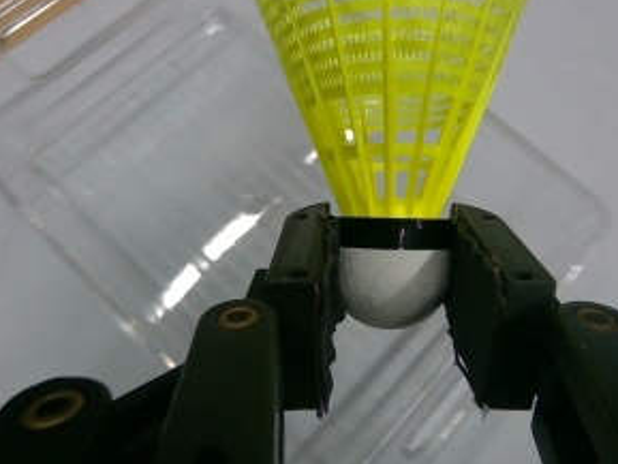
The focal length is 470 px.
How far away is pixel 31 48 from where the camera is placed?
0.981 ft

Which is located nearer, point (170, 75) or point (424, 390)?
point (424, 390)

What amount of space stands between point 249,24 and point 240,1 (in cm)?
2.0

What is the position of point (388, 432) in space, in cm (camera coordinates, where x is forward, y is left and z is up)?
(22.5, -3.9, -9.9)

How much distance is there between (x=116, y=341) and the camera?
0.245 m

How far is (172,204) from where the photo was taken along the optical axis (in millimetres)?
264

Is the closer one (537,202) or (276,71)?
(537,202)

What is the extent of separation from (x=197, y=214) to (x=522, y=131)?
0.195 m

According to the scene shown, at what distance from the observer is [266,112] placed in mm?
278

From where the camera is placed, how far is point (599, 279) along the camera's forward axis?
0.241m

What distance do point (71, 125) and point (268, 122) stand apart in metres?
0.115

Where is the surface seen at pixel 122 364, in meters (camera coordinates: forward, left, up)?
(0.242, 0.093, -0.067)

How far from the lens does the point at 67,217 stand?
0.265m

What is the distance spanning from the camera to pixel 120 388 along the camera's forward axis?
239 mm

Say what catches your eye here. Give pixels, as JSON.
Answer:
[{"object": "shuttlecock", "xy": [392, 90]}]

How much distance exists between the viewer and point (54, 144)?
0.914ft

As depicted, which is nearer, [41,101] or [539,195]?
[539,195]

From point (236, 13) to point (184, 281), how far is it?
0.568 feet
